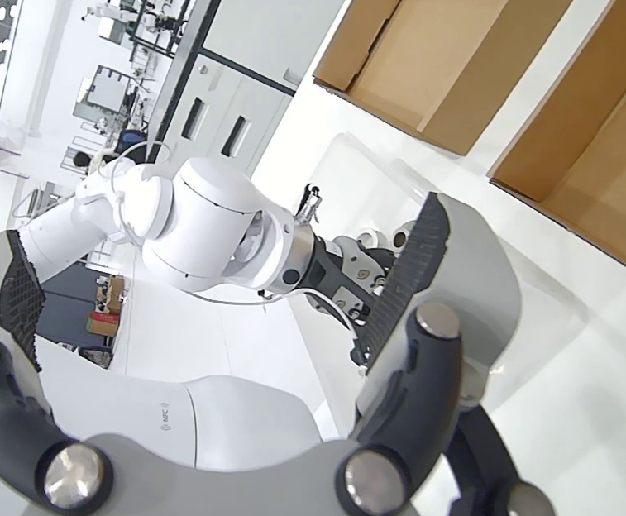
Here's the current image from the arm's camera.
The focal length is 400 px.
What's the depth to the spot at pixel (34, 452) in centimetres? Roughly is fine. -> 5 cm.
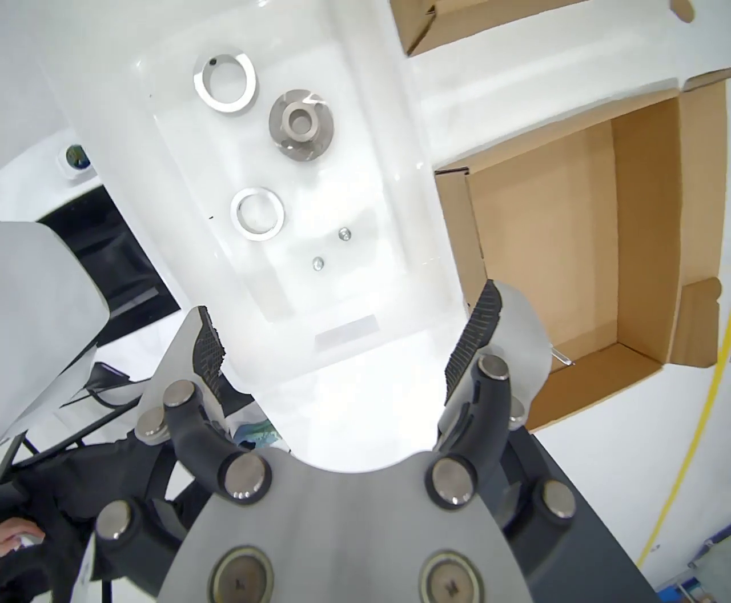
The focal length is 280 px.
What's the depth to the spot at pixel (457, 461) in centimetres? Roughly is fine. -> 6 cm.
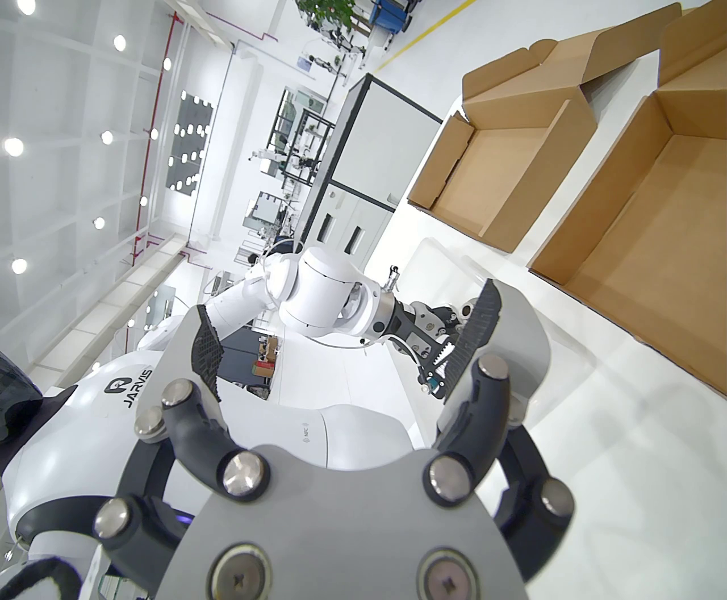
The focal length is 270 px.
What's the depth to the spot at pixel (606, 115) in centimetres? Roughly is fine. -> 34 cm.
